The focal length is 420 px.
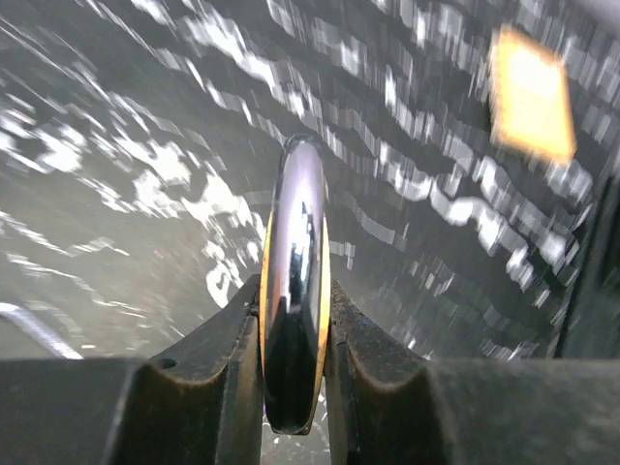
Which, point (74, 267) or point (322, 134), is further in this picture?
point (322, 134)

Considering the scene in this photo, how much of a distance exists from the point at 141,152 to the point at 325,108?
0.125m

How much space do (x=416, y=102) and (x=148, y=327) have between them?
247 millimetres

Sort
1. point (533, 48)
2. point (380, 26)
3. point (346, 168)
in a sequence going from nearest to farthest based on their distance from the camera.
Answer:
point (346, 168)
point (380, 26)
point (533, 48)

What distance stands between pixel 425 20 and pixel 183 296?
12.02 inches

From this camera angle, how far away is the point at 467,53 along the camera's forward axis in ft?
1.190

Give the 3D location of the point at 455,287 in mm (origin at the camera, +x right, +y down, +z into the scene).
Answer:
(96, 36, 276)

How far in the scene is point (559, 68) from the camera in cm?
39.3

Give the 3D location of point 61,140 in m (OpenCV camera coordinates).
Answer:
(-0.130, -0.048, 0.216)

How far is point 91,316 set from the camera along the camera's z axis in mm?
194

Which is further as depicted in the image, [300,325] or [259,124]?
[259,124]

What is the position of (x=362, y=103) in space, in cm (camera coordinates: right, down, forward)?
(3.8, -9.2, 30.1)

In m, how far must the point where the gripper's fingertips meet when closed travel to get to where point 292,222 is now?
0.050

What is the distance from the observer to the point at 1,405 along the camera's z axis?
0.031 metres

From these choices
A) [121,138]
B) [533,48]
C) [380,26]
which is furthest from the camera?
[533,48]

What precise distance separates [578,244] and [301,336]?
322mm

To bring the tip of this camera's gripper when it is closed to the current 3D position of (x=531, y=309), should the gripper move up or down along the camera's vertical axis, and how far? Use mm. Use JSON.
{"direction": "down", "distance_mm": 35}

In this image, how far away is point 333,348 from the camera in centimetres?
8.9

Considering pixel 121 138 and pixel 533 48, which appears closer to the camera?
pixel 121 138

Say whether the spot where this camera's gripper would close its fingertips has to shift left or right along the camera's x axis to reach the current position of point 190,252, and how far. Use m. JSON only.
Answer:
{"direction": "left", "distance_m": 0.058}

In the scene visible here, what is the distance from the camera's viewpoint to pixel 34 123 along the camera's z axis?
0.213 meters

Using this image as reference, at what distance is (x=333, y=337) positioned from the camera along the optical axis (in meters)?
0.093

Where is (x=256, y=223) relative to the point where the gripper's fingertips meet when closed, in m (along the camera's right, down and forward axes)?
(-0.025, -0.024, 0.091)

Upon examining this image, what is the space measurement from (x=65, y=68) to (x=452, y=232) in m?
0.260

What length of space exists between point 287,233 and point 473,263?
21.9 centimetres

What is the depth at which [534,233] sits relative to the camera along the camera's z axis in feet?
1.047

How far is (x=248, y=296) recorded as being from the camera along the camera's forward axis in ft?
0.415
